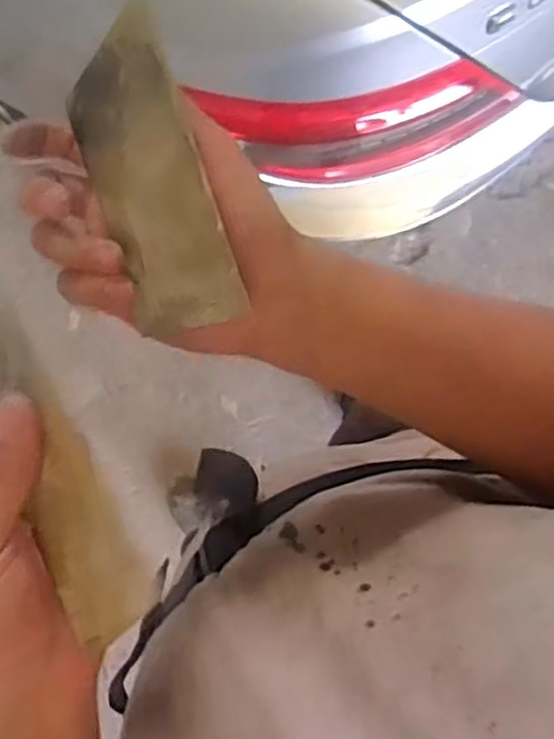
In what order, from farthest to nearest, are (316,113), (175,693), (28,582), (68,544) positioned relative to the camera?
(68,544), (316,113), (175,693), (28,582)

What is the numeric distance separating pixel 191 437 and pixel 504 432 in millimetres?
1230

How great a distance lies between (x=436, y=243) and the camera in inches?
60.75

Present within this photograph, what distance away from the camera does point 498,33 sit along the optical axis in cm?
64.5

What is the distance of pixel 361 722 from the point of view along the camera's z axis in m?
0.287

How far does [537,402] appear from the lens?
1.197 feet

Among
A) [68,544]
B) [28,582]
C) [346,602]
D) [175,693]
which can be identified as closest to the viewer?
[28,582]

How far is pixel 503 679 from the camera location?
263 mm

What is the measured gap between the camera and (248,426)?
60.62 inches

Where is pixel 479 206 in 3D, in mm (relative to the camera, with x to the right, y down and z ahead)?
(419, -355, 1532)

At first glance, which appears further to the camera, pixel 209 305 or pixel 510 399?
pixel 510 399

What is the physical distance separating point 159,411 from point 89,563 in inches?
13.50

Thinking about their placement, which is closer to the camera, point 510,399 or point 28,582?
point 28,582

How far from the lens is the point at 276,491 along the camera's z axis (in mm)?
478

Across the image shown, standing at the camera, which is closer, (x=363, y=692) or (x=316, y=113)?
(x=363, y=692)

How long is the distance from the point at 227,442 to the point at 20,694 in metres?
1.236

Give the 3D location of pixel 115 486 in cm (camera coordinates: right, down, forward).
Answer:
(-35.5, 24.1, 155.1)

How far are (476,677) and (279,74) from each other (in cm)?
63.6

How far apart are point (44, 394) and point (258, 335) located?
4.246ft

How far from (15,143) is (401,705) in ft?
0.927

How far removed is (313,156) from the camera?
855 millimetres

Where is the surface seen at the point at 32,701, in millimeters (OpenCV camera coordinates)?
(-101, 131, 301)

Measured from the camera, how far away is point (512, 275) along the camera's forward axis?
61.26 inches
